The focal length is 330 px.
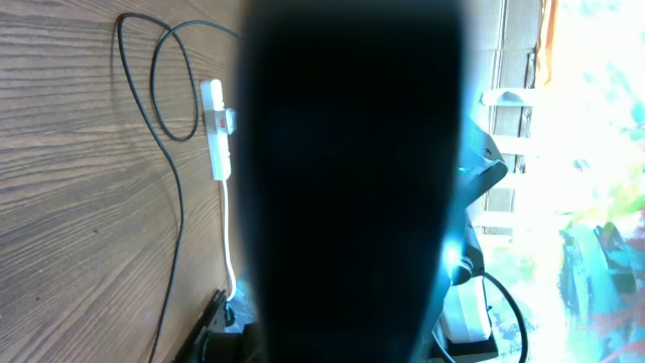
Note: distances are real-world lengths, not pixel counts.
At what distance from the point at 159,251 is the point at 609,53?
125.5 cm

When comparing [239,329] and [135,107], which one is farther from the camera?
[239,329]

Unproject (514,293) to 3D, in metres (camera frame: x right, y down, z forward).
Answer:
(0.685, 0.399, 1.165)

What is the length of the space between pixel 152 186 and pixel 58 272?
0.18 metres

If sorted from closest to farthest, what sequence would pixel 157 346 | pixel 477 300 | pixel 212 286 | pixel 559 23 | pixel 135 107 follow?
1. pixel 477 300
2. pixel 135 107
3. pixel 157 346
4. pixel 212 286
5. pixel 559 23

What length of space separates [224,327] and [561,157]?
3.566 ft

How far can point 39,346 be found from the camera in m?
0.28

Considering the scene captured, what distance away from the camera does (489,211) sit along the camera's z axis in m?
1.07

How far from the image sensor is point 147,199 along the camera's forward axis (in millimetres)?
453

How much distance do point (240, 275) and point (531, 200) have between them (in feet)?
3.08

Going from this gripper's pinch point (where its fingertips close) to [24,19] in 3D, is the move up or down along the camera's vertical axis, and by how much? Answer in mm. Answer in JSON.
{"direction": "up", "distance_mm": 171}

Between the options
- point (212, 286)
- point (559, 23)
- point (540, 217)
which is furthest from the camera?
point (540, 217)

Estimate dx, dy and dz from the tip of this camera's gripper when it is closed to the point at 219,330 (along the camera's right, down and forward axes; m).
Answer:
(-0.206, 0.260, 0.554)

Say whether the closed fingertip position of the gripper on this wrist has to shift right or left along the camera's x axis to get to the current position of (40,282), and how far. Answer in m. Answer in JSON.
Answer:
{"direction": "left", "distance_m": 0.247}

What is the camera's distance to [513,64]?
95.3cm

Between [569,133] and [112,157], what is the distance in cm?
119.2

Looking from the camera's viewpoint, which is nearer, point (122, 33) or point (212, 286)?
point (122, 33)

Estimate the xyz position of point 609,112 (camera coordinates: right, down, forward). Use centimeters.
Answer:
(86.8, -21.3, 98.4)

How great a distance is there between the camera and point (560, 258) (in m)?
1.12

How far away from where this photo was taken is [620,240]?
43.39 inches

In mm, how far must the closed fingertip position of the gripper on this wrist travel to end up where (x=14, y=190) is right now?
302

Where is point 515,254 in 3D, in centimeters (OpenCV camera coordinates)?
(66.1, 24.8, 112.0)

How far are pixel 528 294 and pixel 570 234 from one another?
0.26 m

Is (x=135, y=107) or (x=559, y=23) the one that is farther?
(x=559, y=23)

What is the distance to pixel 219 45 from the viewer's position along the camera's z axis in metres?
0.74

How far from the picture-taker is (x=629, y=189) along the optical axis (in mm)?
1051

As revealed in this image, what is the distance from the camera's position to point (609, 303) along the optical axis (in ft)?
3.82
